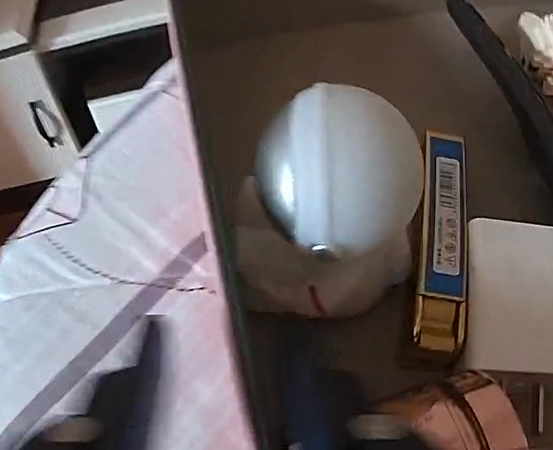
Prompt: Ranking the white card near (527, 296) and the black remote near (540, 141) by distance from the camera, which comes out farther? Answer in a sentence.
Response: Of the white card near (527, 296) and the black remote near (540, 141), the one farther from the camera is the black remote.

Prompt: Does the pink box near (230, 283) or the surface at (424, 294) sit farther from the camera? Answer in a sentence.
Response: Of the pink box near (230, 283) and the surface at (424, 294), the more distant from the viewpoint is the surface at (424, 294).

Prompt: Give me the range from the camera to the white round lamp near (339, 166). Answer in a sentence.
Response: The picture puts the white round lamp near (339, 166) at a depth of 11.3 centimeters.

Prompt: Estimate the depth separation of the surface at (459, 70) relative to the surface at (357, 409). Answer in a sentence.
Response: The distance from the camera to the surface at (459, 70) exceeds that to the surface at (357, 409) by 13.7 centimeters.

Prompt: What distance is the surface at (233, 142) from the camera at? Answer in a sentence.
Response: The distance between the lens and the surface at (233, 142) is 20.0 centimeters.

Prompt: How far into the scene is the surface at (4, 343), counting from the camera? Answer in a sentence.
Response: From the look of it, the surface at (4, 343) is 15.9 centimeters from the camera.

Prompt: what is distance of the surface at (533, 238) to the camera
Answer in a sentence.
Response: The range from the camera to the surface at (533, 238) is 14.8 centimeters.

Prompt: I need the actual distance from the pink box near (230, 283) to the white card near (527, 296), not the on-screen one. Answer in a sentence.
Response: The pink box near (230, 283) and the white card near (527, 296) sit about 8.9 centimeters from each other.

